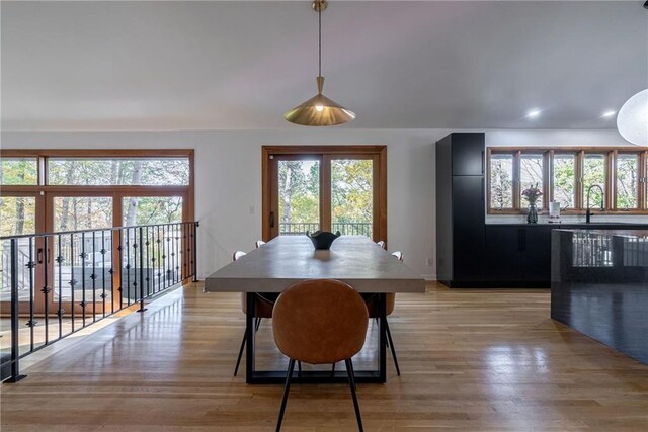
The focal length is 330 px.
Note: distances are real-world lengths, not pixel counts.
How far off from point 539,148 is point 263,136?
400 cm

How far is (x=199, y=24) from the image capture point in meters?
3.01

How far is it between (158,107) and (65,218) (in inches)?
93.1

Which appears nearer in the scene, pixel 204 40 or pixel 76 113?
pixel 204 40

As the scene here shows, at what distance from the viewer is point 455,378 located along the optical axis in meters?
2.02

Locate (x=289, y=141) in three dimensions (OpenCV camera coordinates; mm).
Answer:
(-511, -1096, 4816)

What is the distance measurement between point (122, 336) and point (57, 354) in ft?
1.40

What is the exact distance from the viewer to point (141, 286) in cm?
347

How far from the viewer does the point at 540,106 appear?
4.20 metres

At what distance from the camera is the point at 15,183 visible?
487 cm

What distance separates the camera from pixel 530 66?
138 inches

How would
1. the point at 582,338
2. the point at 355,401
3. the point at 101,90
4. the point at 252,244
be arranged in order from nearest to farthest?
the point at 355,401 < the point at 582,338 < the point at 101,90 < the point at 252,244

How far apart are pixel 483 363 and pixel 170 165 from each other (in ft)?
15.2

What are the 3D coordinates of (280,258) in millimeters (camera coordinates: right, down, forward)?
(-266, 263, 2037)

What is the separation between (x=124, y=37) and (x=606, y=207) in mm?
6395

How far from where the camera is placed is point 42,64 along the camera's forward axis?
3.45 meters

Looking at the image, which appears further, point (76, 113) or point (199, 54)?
point (76, 113)

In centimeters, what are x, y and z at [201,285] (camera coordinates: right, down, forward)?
(-168, 96, 452)

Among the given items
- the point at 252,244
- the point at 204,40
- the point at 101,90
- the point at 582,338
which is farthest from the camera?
the point at 252,244

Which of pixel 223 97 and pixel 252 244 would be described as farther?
pixel 252 244

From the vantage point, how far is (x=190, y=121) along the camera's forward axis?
461cm

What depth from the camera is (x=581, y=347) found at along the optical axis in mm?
2469

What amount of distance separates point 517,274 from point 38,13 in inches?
229
